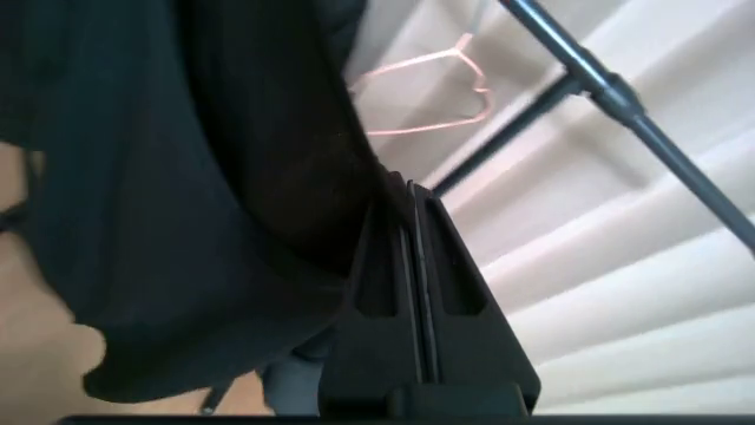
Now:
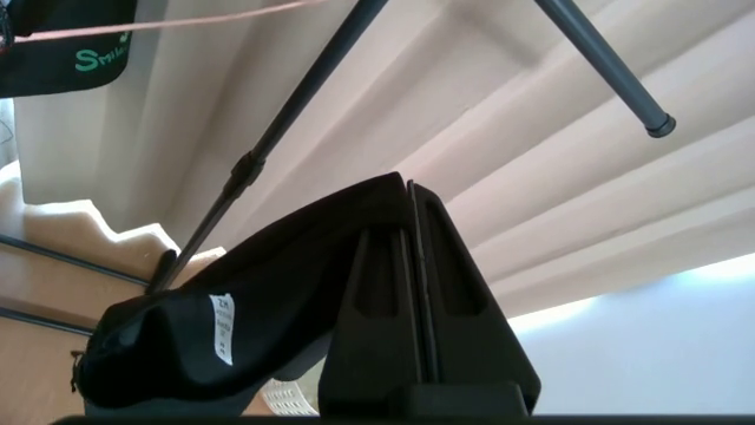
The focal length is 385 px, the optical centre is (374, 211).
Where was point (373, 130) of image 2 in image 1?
[481, 223]
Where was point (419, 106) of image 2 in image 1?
[527, 209]
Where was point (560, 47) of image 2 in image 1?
[668, 176]
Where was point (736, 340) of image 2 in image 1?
out of view
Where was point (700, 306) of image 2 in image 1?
out of view
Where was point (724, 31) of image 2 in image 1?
out of view
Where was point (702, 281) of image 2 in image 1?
out of view
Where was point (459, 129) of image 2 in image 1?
[562, 234]
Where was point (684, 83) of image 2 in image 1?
out of view
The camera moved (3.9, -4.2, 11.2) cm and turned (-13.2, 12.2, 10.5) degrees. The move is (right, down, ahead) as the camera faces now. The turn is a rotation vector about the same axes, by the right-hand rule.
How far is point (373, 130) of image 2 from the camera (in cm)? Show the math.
In image 1: (481, 223)
Lens distortion: small
Corrected for the turn = (481, 223) rotated by (13.2, -12.2, -10.5) degrees = (390, 122)
Disparity in x = 390 - 373 = 17 px
Pixels from centre = 390 - 374 = 16 px
Depth = (focal length × move right - pixels from centre × move ahead) / disparity = (385 × 3.9 - 16 × 11.2) / 17 = (1501.5 - 179.2) / 17 = 1322.3 / 17 = 77.8 cm
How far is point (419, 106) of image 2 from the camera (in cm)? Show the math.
In image 1: (527, 209)
Lens distortion: small
Corrected for the turn = (527, 209) rotated by (13.2, -12.2, -10.5) degrees = (431, 101)
Disparity in x = 431 - 419 = 12 px
Pixels from centre = 431 - 374 = 57 px
Depth = (focal length × move right - pixels from centre × move ahead) / disparity = (385 × 3.9 - 57 × 11.2) / 12 = (1501.5 - 638.4) / 12 = 863.1 / 12 = 71.9 cm
